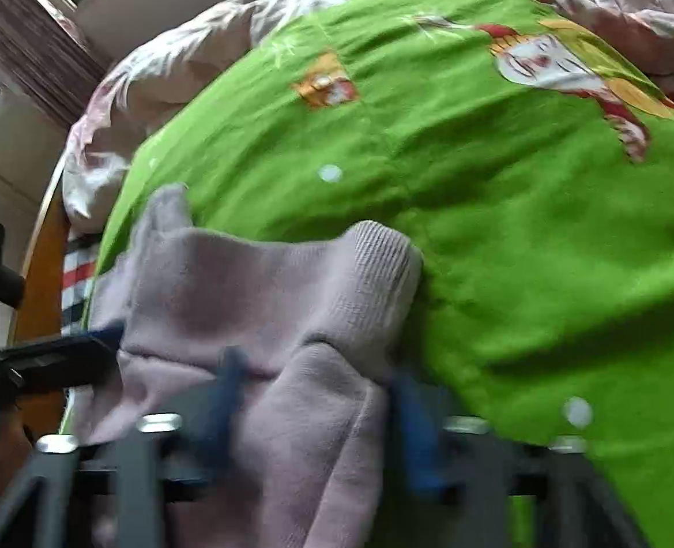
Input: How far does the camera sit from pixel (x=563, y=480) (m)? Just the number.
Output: 0.061
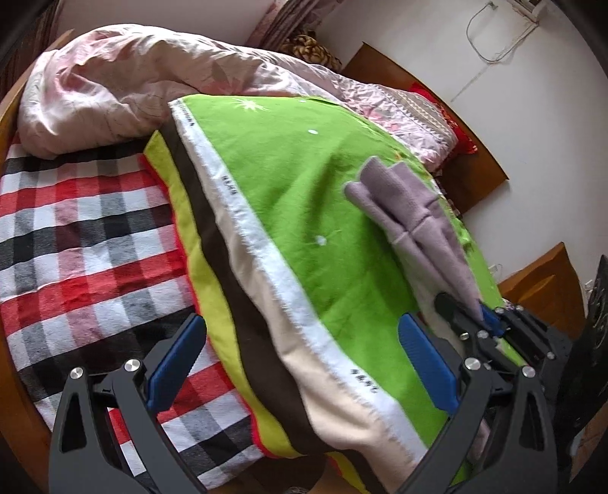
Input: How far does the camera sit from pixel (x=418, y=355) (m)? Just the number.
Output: 0.087
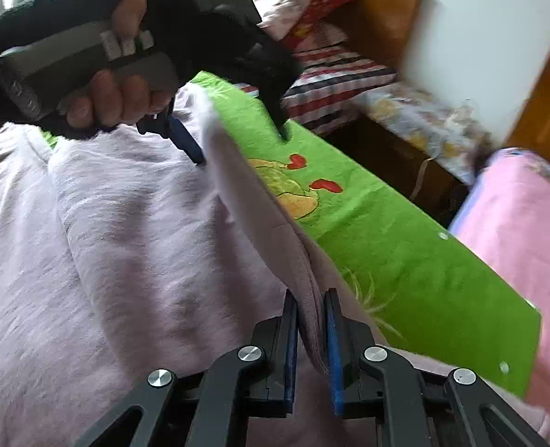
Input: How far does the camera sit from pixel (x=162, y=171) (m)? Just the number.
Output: 0.239
